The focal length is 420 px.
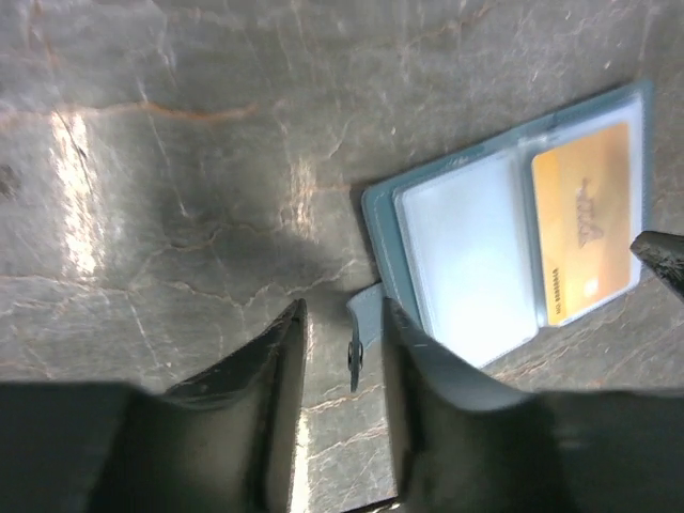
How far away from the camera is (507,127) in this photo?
7.15 inches

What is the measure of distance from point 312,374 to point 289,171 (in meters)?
0.084

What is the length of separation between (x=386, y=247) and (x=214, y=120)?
0.078 m

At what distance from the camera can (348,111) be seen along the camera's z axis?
15.2cm

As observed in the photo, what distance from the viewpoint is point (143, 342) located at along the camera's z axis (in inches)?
5.73

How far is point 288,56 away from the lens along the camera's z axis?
0.457ft

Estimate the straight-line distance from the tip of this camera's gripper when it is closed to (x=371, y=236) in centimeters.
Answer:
3.5

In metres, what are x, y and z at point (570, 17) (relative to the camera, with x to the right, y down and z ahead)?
(0.096, -0.104, 0.179)

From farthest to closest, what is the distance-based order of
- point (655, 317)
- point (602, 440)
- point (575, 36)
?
point (655, 317) → point (575, 36) → point (602, 440)

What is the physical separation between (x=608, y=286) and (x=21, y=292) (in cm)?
24.8

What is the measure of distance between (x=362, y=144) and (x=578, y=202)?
10.5 cm

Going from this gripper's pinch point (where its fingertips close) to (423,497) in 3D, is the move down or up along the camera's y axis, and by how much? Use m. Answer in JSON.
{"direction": "down", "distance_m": 0.027}

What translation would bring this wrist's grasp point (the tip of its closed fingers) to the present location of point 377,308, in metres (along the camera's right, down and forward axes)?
(0.015, 0.002, 0.030)

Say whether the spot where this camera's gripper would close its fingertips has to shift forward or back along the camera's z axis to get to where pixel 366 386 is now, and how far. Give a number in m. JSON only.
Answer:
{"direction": "forward", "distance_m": 0.039}

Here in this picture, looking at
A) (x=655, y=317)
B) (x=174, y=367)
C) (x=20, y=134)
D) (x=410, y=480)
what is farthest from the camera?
(x=655, y=317)

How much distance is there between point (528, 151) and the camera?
0.576ft

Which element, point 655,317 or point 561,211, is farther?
point 655,317

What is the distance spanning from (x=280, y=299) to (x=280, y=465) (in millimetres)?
69

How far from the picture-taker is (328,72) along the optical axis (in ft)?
0.478

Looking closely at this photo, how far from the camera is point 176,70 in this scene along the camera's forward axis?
12.8cm

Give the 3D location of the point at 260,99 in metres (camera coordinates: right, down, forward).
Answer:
(-0.029, -0.053, 0.139)

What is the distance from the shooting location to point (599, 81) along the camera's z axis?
195 mm

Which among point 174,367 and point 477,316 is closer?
point 174,367

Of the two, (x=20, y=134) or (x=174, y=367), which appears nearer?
(x=20, y=134)

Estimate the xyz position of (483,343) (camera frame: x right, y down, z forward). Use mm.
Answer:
(64, 41, 197)

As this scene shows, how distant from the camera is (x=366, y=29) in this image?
0.147m
